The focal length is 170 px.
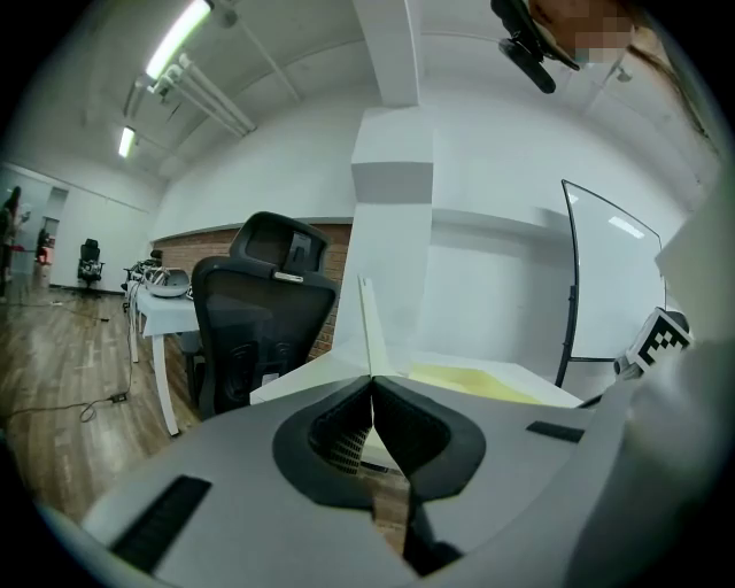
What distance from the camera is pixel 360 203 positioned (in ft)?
2.938

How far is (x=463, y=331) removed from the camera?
0.873 m

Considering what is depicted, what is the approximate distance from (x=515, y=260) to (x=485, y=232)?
0.240m

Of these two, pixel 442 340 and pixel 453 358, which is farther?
pixel 442 340

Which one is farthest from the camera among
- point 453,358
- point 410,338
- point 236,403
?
point 410,338

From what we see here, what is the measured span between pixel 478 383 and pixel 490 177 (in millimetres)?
1050

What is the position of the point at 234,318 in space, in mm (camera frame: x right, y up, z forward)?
(-412, -84, 450)

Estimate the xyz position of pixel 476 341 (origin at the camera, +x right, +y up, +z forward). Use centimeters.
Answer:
(59.0, -27.8, 85.0)

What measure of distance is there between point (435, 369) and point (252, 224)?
2.121 ft

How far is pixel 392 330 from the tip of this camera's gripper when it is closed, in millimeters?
706

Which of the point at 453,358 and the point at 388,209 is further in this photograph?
the point at 388,209

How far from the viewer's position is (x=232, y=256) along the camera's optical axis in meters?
0.408

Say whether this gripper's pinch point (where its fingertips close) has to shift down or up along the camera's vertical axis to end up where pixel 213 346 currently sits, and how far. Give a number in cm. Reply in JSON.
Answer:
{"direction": "down", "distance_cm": 11.6}

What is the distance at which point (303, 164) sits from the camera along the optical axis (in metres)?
1.116

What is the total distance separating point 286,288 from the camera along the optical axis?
1.738 ft

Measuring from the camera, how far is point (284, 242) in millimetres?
474

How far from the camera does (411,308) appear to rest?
784mm

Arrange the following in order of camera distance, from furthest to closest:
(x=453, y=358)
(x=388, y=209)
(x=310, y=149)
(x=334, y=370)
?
1. (x=310, y=149)
2. (x=388, y=209)
3. (x=453, y=358)
4. (x=334, y=370)

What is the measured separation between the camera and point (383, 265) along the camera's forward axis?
0.834 meters

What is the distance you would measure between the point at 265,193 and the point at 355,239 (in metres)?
0.981

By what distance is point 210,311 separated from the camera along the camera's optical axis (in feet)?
1.280

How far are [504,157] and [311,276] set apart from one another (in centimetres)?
129.7

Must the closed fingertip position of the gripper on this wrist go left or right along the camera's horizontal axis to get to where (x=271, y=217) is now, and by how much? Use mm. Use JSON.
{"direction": "left", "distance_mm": 283}

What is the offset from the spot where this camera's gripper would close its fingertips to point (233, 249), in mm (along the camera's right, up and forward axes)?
(-403, 175, 312)

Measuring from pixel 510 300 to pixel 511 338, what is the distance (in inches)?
8.47

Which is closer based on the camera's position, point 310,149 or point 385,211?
point 385,211

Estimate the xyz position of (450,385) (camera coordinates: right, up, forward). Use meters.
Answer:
(0.210, -0.243, 0.391)
